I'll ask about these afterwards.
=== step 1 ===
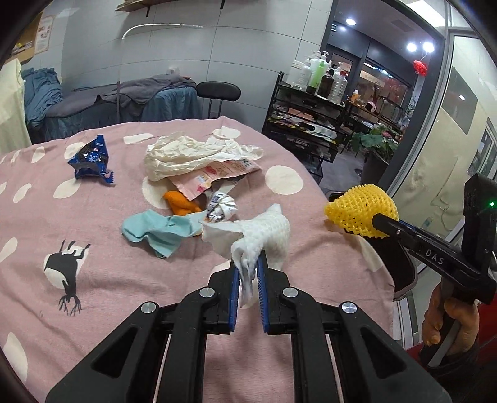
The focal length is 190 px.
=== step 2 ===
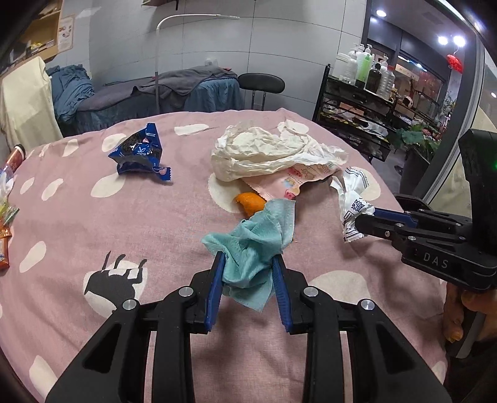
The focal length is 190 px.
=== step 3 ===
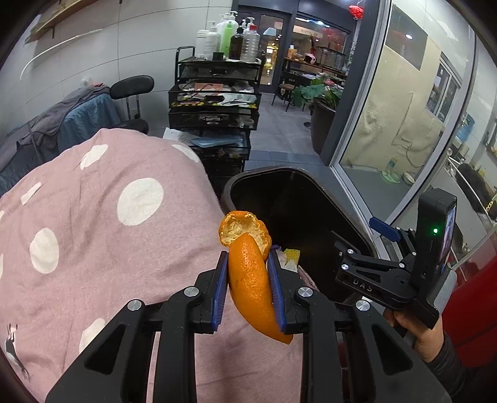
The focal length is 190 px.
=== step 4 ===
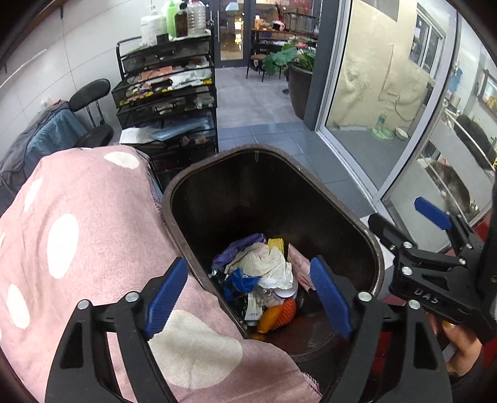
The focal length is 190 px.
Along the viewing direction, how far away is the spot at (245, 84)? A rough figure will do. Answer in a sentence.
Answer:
I'd say 101 in.
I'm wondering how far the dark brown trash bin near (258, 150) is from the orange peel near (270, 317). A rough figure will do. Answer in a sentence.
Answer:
It comes to 13 in.
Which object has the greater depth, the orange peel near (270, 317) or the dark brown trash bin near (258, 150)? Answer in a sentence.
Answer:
I think the orange peel.
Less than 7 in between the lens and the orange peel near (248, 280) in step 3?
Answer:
yes
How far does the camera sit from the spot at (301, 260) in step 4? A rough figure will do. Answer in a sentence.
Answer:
It's roughly 15 in from the lens.
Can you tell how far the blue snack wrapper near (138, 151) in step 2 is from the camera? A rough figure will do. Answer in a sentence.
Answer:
It's 9 in away.
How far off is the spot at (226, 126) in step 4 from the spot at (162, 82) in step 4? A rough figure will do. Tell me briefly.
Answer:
approx 53 in
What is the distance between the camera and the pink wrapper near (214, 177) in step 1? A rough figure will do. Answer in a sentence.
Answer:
It's 11 in away.
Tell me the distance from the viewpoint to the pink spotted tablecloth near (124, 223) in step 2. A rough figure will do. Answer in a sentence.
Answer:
It's roughly 7 in from the lens.
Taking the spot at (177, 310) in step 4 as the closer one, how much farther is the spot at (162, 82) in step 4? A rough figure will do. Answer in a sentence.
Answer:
The spot at (162, 82) in step 4 is farther by 12 in.
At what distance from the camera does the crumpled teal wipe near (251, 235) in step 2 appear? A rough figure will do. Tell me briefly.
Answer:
Estimated at 4 in.
